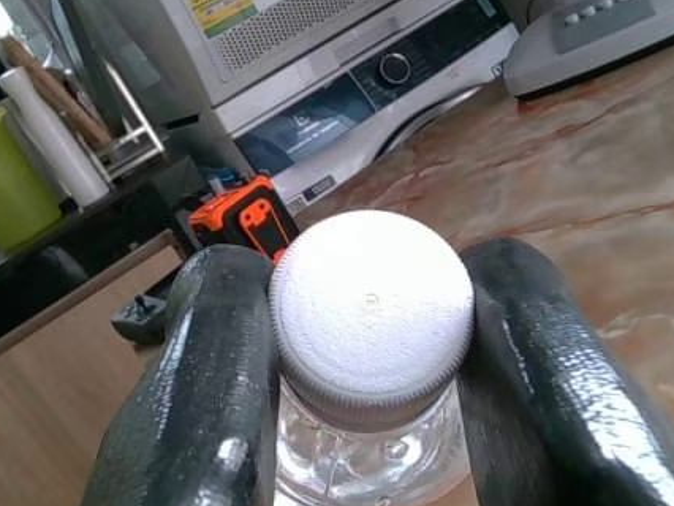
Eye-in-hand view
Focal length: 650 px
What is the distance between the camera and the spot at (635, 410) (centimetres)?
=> Somewhere near 6.3cm.
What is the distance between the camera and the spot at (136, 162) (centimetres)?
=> Somewhere near 100.6cm.
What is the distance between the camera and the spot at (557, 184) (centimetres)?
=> Somewhere near 48.7cm.
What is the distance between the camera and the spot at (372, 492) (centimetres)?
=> Somewhere near 11.3cm.
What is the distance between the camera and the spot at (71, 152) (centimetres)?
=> Somewhere near 93.0cm.
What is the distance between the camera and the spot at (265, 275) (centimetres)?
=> Somewhere near 9.3cm.
